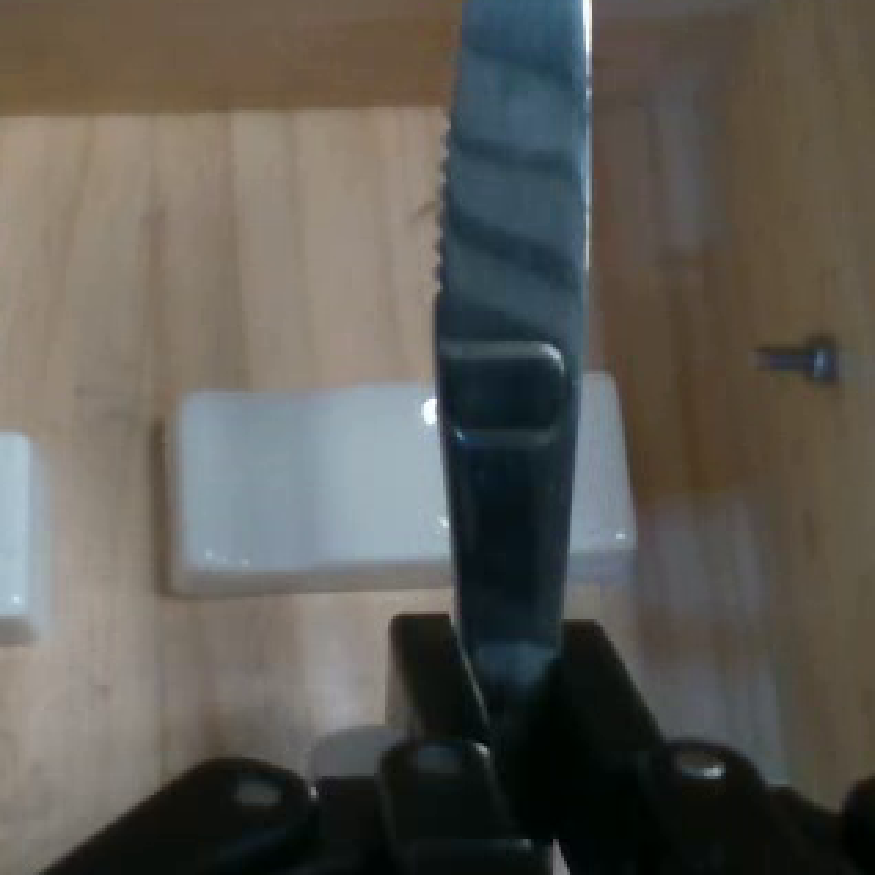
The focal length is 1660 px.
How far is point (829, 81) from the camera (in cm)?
24.2
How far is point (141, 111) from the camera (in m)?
0.30
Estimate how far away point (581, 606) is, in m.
0.27
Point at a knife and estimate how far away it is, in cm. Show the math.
Pixel: (518, 114)
Opposite edges: (441, 252), (587, 261)
Span in the image = sqrt((587 - 441)**2 + (261 - 252)**2) = 146 px
Real span ~ 1.4 cm
Distance = focal length * real span / span in the image = 1660 * 1.4 / 146 = 15.9 cm
